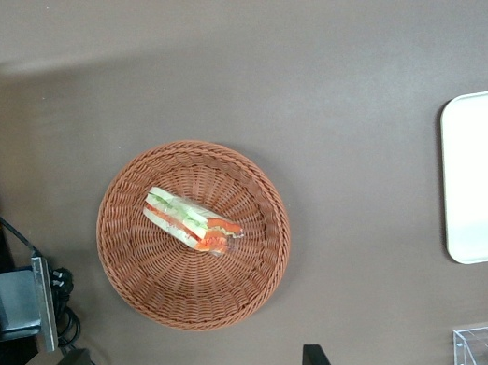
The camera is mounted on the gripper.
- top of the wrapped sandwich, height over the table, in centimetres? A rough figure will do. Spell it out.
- thirteen centimetres
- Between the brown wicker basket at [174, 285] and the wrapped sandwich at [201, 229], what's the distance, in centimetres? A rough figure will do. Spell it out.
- eighteen centimetres
